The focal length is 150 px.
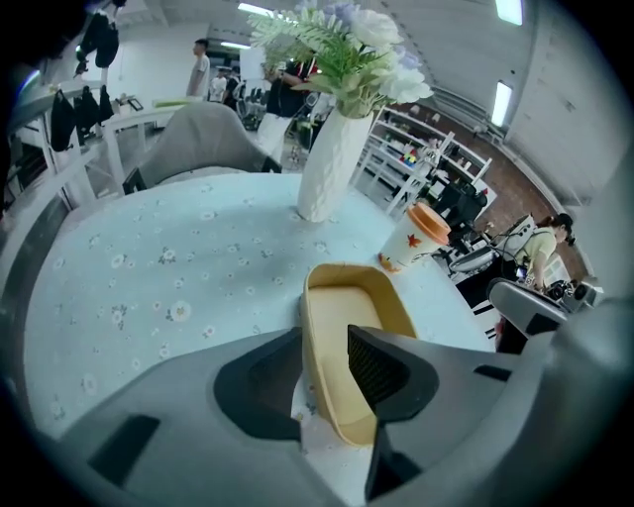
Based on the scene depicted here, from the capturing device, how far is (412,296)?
0.784ft

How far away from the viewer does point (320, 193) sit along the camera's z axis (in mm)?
224

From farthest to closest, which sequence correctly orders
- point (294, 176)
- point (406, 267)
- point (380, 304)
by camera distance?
point (294, 176) > point (406, 267) > point (380, 304)

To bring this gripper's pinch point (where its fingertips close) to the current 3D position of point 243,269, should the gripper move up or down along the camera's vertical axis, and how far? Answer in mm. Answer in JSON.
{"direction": "up", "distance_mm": 36}

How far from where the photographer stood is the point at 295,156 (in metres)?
2.486

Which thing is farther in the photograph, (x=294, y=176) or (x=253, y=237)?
(x=294, y=176)

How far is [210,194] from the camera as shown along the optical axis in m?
0.218

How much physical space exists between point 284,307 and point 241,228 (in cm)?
13.1

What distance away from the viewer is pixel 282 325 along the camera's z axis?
149 millimetres

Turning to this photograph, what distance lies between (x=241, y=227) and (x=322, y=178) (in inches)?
5.47

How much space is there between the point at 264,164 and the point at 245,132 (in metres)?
0.199

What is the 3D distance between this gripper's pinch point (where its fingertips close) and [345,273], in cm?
8.4

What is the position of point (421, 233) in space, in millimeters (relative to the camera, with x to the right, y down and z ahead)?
(141, -31, 189)

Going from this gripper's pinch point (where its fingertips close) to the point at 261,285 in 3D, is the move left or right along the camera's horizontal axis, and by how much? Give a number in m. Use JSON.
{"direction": "left", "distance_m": 0.079}

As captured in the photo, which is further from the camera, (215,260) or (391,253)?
(391,253)

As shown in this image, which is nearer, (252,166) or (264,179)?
(264,179)

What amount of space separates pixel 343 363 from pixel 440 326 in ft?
0.687

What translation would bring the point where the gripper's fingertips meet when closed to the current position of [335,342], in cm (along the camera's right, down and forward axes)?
(0.7, 4.4, 4.4)

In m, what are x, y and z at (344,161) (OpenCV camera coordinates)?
(0.031, -0.130, 0.188)

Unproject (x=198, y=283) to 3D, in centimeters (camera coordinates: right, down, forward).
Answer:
(-13.5, 3.1, 13.6)

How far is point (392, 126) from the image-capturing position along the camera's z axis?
2845mm

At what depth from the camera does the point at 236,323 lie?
5.20 inches

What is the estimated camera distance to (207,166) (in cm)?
49.9

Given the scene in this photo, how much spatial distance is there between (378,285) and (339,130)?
21.1cm

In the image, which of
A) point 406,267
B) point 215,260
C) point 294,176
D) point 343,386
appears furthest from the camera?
point 294,176

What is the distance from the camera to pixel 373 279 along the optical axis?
0.198 meters

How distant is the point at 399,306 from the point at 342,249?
0.422 ft
